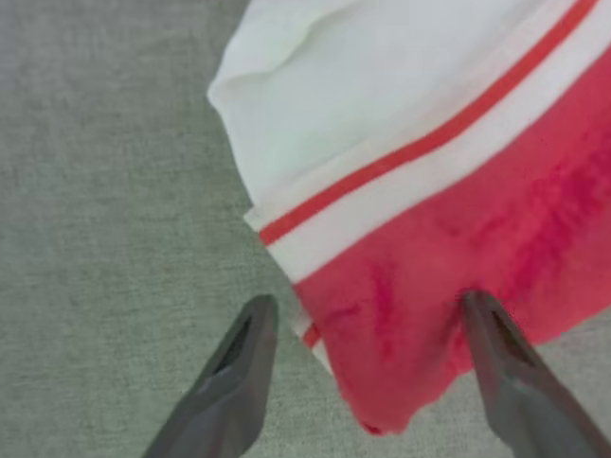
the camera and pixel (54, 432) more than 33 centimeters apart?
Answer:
no
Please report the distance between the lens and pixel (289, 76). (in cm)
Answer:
Looks like 10.9 centimeters.
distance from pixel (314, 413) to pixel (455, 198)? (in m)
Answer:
I'd say 0.076 meters.
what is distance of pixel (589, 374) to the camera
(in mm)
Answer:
130 millimeters.
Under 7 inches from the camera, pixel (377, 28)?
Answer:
yes
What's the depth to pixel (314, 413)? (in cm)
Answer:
It's roughly 13.8 centimeters from the lens.
